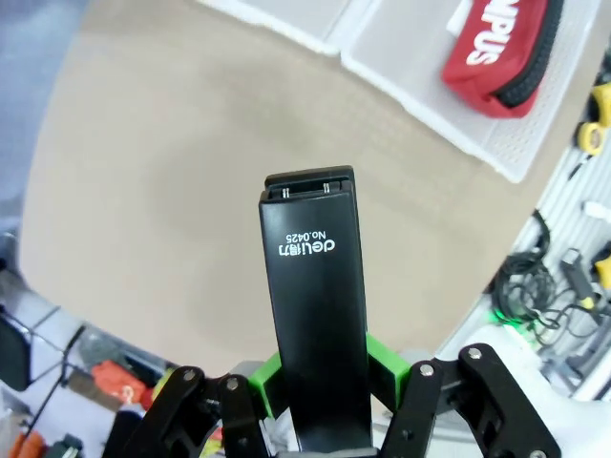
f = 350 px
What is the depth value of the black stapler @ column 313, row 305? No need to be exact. The distance between the lens and the black stapler @ column 313, row 305 is 0.10 m.
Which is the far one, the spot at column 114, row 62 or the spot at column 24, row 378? For the spot at column 114, row 62 versus the spot at column 24, row 378, the deeper object is the spot at column 24, row 378.
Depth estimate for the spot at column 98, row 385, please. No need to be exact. The spot at column 98, row 385 sits 1.33 m from the camera.
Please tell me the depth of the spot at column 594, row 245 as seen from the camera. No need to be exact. The camera is separated from the spot at column 594, row 245 by 0.59 m.
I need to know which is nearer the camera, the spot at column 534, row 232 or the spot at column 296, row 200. Weighing the spot at column 534, row 232 against the spot at column 296, row 200 for camera distance, the nearer is the spot at column 296, row 200.
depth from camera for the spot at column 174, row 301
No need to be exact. The spot at column 174, row 301 has a depth from the camera of 0.40 m.
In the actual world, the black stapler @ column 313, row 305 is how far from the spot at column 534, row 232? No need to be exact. In the real scene, the black stapler @ column 313, row 305 and the spot at column 534, row 232 are separated by 0.63 m, point to point.
